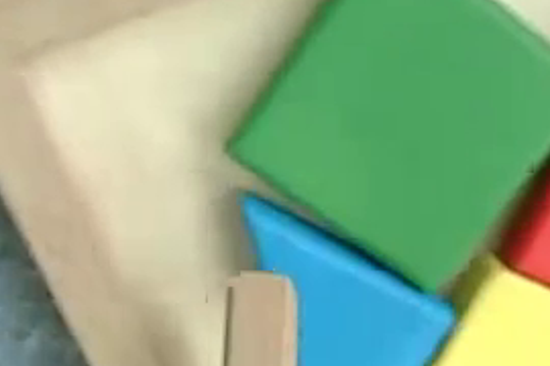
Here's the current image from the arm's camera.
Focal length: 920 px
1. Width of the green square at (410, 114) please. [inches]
1.4in.
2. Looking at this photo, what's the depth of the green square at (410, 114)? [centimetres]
11.8cm.
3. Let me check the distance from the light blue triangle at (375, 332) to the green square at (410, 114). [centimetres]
3.1cm.
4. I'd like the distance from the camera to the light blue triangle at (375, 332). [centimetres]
12.9cm.
